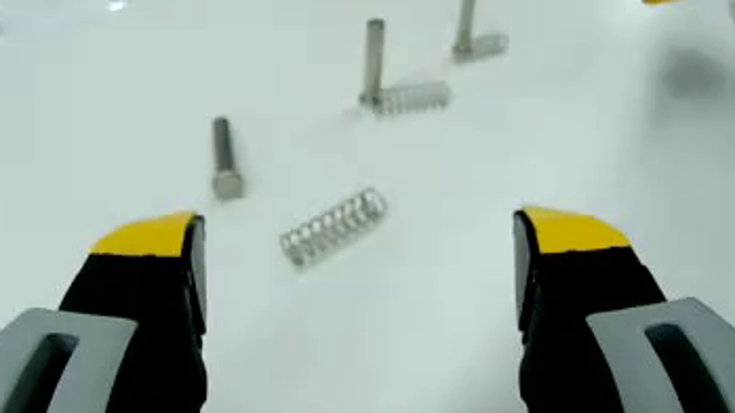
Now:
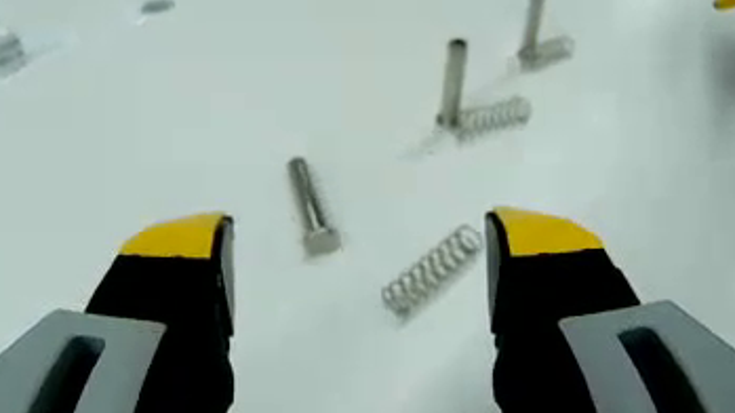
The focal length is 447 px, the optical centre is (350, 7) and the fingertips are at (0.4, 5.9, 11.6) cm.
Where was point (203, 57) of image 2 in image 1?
[161, 39]
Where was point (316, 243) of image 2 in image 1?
[225, 187]
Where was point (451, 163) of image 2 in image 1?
[369, 135]
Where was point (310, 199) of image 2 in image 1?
[227, 152]
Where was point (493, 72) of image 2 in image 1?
[425, 62]
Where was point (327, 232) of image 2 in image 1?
[236, 179]
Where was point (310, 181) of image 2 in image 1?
[229, 137]
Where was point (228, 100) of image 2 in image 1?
[177, 73]
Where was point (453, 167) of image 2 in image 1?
[370, 139]
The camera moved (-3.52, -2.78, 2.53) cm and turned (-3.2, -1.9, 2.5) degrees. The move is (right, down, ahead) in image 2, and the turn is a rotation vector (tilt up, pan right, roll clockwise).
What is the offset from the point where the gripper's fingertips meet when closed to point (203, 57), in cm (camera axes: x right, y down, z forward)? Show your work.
In image 1: (161, 39)
Lens distortion: small
Without the rotation = (161, 39) rotated by (3.2, 1.9, -2.5) degrees = (180, 21)
Disparity in y = 21 - 57 = -36 px
Pixels from centre = 21 - 7 = 14 px
Depth = (focal length * move down - pixels from centre * move ahead) / disparity = (447 * (-2.78) - 14 * 2.53) / (-36) = (-1242.66 - 35.42) / (-36) = -1278.08 / (-36) = 35.5 cm
Right of the camera ≈ -12.3 cm
Down from the camera ≈ 4.2 cm
Offset = (right, down, depth) - fingertips = (-12.3, 4.2, 35.5) - (0.4, 5.9, 11.6) = (-12.7, -1.7, 23.9) cm
Between the fingers? no
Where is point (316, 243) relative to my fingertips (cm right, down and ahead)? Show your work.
In image 1: (225, 187)
Lens distortion: too large to triangulate
Depth by eye ≈ 18.5 cm
Right of the camera ≈ -1.5 cm
Down from the camera ≈ 10.8 cm
Offset = (right, down, depth) - fingertips = (-1.5, 10.8, 18.5) - (0.4, 5.9, 11.6) = (-1.9, 4.9, 6.9) cm
Between the fingers? no
